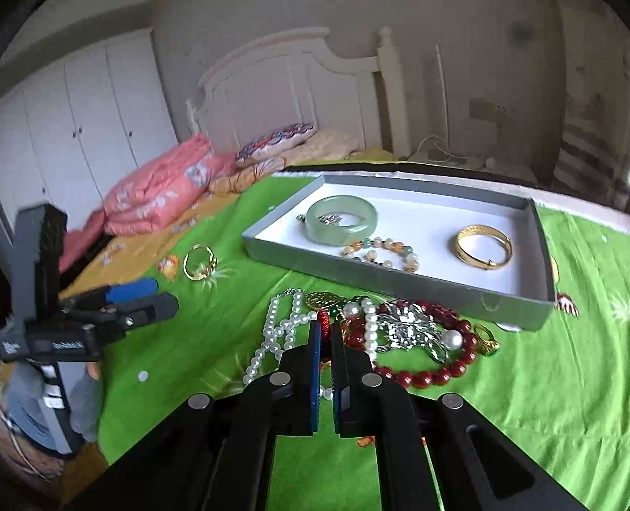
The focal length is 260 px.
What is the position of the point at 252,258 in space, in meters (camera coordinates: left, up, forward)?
(0.069, -0.003, 0.281)

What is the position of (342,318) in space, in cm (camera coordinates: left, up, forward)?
(-2.0, -4.7, 18.5)

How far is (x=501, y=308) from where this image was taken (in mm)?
141

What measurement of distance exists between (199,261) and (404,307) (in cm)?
25.3

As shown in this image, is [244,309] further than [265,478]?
Yes

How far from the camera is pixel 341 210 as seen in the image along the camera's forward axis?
305mm

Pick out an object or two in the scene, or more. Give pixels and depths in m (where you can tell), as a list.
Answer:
- grey tray (398,278): 0.180 m
- gold bangle (483,244)
- bead bracelet (380,252)
- green jade bangle (342,220)
- gold ring ornament (198,262)

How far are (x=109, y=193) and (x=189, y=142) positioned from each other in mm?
528

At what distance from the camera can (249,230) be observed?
0.901ft

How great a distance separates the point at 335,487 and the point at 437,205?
1.006 ft

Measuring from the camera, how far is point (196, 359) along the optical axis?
0.607ft

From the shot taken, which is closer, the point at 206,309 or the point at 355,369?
the point at 355,369

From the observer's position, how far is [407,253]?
226 mm

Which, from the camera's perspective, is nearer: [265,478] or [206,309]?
[265,478]

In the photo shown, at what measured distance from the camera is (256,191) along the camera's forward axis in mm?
458

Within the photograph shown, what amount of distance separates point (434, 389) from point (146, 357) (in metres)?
0.247

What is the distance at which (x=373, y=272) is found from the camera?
191 mm

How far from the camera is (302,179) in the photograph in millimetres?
468
